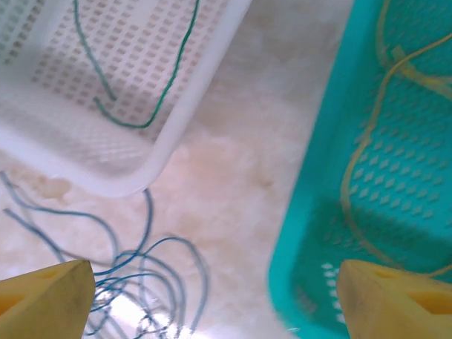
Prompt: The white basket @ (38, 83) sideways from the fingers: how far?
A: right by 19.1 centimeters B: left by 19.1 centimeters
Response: B: left by 19.1 centimeters

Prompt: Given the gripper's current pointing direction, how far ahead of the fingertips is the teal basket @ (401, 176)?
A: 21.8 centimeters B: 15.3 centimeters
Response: B: 15.3 centimeters

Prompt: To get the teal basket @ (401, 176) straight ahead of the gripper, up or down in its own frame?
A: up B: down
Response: B: down

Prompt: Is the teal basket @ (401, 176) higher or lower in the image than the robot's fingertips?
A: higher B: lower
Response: A: higher

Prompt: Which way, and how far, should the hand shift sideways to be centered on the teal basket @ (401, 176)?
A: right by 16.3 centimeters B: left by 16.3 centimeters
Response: A: right by 16.3 centimeters

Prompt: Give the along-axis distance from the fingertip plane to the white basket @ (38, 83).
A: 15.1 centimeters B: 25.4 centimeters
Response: B: 25.4 centimeters

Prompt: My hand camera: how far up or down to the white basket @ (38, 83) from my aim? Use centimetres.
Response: up by 1.5 centimeters

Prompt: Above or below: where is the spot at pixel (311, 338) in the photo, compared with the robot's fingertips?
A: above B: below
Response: B: below

